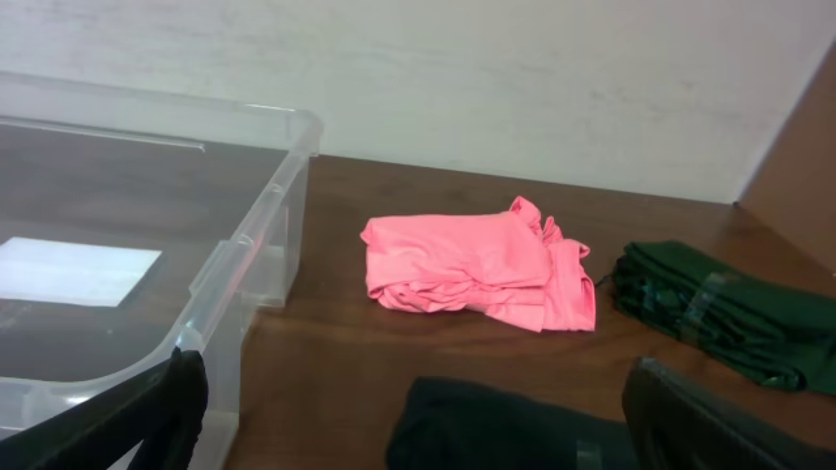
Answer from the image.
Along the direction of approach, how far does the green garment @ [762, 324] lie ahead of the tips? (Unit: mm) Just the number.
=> 200
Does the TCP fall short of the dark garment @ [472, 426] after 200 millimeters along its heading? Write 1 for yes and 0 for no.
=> 0
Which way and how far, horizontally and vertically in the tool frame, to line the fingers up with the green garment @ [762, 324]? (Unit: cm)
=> 27 right, 13 down
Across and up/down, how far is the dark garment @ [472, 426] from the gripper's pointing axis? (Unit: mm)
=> 33 right, 135 down
